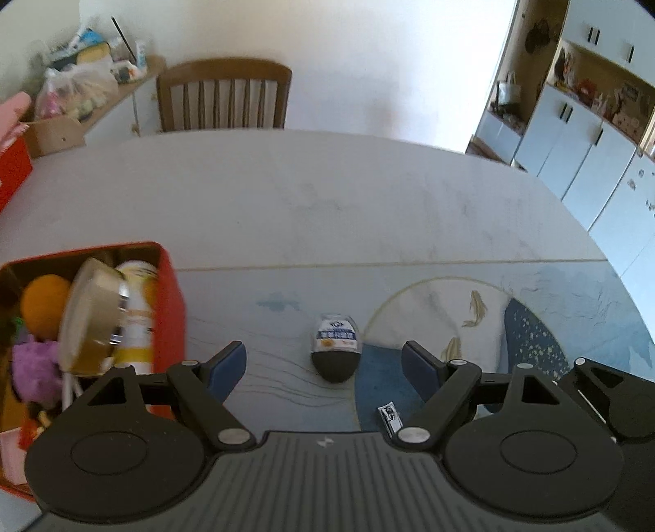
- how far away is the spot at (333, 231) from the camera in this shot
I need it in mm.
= 319
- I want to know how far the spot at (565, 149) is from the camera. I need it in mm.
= 1599
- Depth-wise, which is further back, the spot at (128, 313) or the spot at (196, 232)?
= spot at (196, 232)
